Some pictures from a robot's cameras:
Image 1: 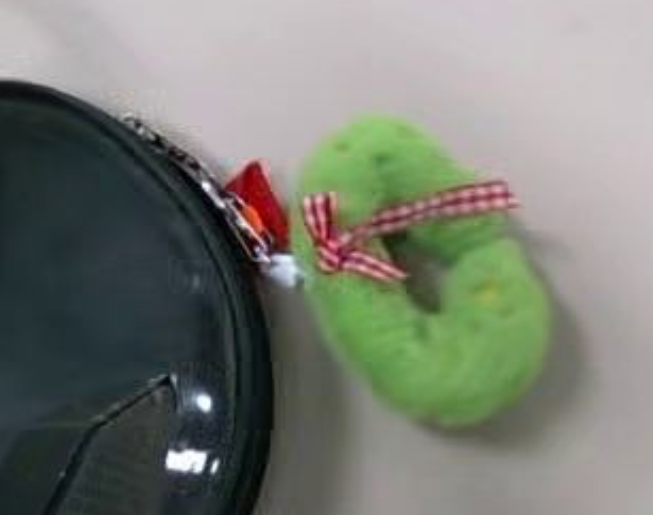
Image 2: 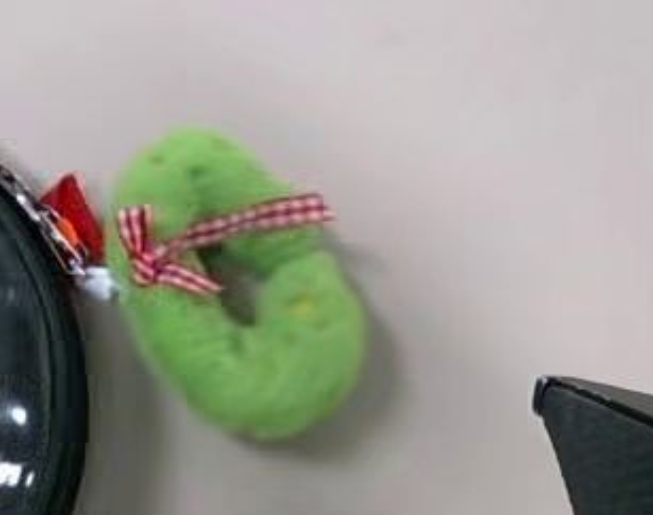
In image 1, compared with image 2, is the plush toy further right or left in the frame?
right
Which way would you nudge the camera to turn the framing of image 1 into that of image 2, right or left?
right
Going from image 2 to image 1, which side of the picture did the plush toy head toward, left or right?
right
